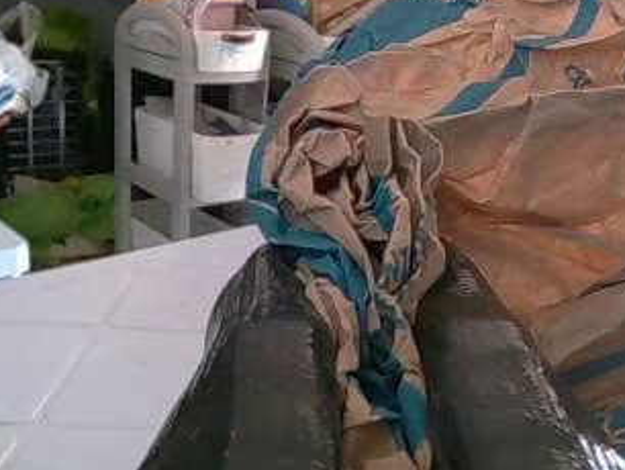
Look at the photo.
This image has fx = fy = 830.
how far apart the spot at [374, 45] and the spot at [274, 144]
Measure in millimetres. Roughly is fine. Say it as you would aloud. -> Twenty-five millimetres.
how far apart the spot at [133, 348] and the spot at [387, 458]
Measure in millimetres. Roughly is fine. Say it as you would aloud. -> Four hundred seven millimetres.
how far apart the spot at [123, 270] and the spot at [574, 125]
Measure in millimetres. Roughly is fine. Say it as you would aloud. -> Four hundred ninety-two millimetres.
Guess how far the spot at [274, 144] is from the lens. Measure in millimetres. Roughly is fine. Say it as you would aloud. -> One hundred six millimetres.
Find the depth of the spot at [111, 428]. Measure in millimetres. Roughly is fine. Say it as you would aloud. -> Three hundred seventy-seven millimetres.
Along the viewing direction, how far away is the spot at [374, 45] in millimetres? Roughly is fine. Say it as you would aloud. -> One hundred twenty millimetres.
